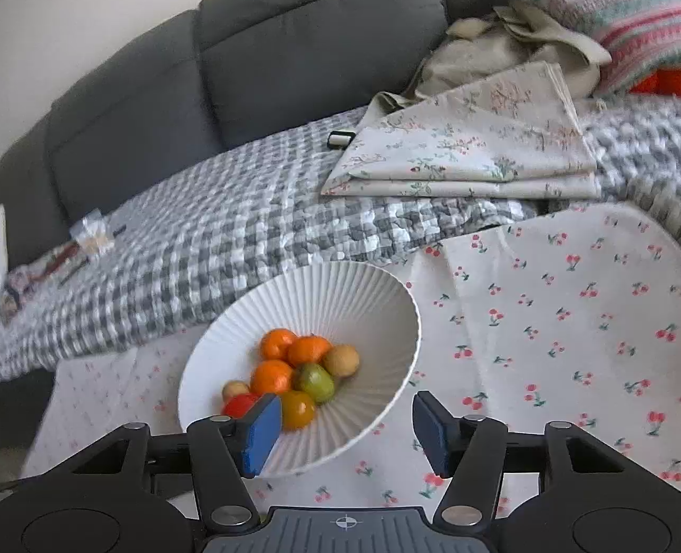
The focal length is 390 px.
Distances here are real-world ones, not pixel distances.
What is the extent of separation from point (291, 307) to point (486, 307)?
0.179 metres

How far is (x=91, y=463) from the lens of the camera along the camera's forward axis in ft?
0.217

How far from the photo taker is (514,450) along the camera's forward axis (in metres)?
0.080

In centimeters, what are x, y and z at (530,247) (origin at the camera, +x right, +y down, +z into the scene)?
(16.9, -2.8, 32.3)

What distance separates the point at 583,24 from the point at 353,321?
50.3 cm

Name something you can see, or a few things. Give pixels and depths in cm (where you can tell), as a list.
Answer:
- folded flowery cloth (473, 158): 40.0 cm
- striped pillow (663, 21)
- grey sofa (262, 63): 76.6 cm

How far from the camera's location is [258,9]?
2.412 ft

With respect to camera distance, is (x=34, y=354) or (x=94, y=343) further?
(x=34, y=354)

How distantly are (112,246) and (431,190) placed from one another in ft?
1.888

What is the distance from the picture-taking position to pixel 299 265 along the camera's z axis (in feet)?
1.343

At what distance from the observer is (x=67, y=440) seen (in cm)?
37.9

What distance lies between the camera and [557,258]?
0.304 m

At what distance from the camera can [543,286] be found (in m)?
0.297

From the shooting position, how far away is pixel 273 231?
44.0 cm

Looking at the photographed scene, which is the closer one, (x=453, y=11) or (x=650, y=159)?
(x=650, y=159)

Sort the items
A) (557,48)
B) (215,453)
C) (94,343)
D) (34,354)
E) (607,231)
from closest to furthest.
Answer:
1. (215,453)
2. (607,231)
3. (557,48)
4. (94,343)
5. (34,354)

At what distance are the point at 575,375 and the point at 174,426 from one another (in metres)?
0.350

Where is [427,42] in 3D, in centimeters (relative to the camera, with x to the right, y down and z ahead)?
(17.1, -47.3, 67.8)
